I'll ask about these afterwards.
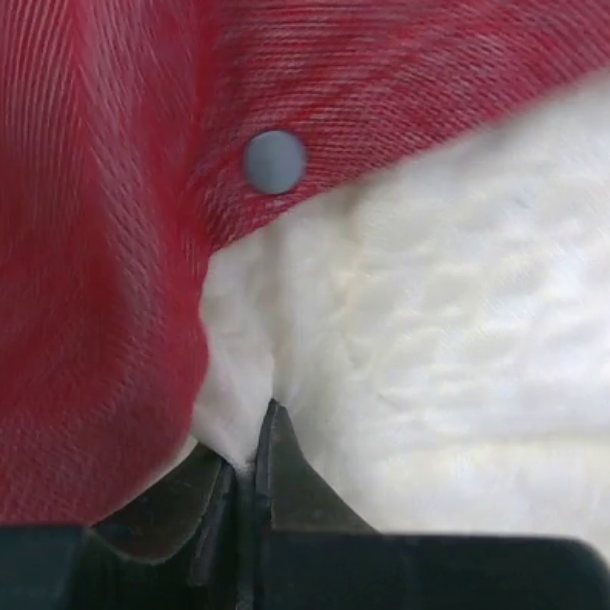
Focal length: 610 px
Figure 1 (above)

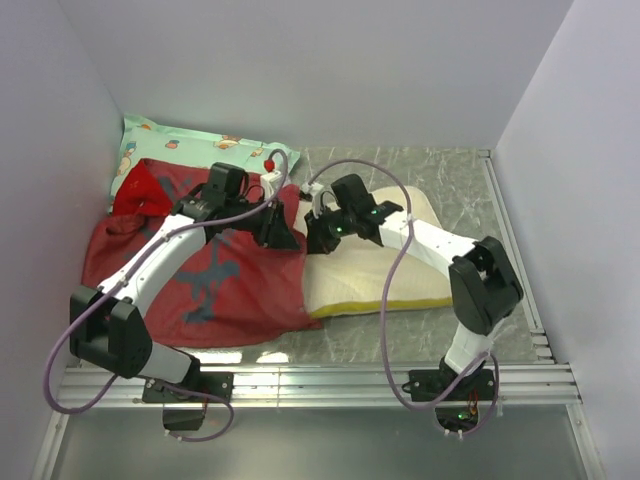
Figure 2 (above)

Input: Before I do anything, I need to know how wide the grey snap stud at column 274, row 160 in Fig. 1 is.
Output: It's about 12 millimeters across.
